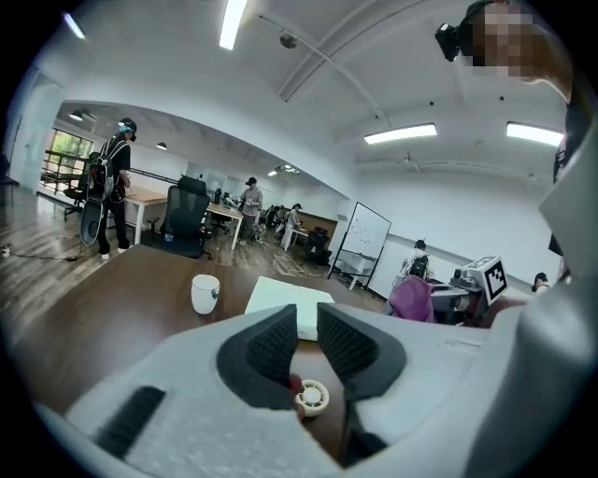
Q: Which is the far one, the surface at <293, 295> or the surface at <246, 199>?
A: The surface at <246, 199>.
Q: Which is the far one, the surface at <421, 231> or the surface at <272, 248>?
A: The surface at <272, 248>.
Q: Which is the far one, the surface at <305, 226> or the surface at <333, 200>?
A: The surface at <305, 226>.
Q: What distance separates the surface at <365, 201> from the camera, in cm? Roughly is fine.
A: 361 cm.
